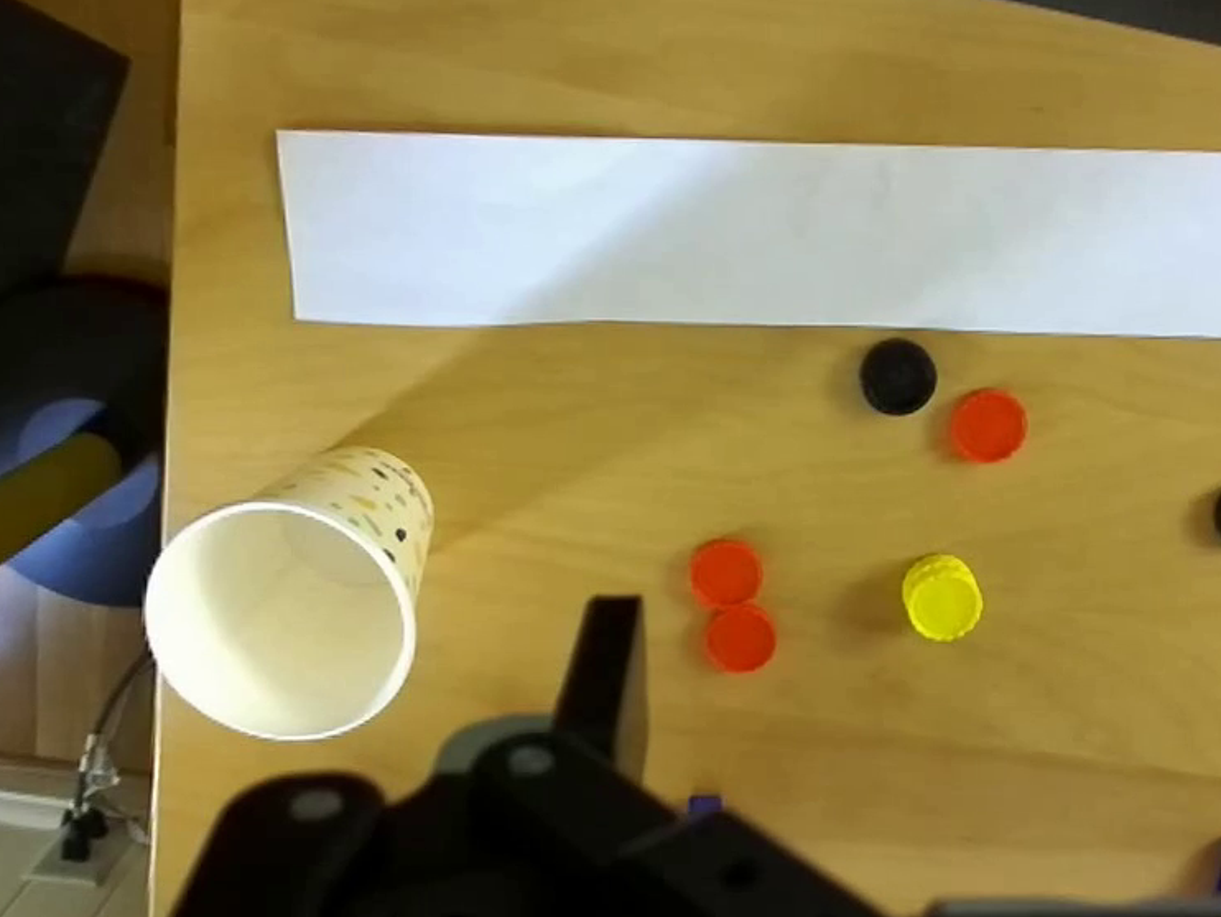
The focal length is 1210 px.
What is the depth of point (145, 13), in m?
1.166
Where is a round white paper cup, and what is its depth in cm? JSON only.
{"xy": [283, 583], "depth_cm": 49.9}
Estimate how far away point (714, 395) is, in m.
0.504
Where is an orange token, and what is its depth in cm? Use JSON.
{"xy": [721, 567], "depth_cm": 52.5}
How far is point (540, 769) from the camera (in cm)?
11.3
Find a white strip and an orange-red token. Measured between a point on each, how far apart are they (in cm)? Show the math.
White strip: pixel (451, 229), depth ~ 47.8 cm
Orange-red token: pixel (993, 414), depth ~ 50.4 cm
Offset in the image plane ~ 23.1 cm
Depth offset = 50.4 - 47.8 = 2.6 cm
Distance = sqrt(offset in the image plane**2 + depth offset**2) = sqrt(23.1**2 + 2.6**2) = 23.2 cm
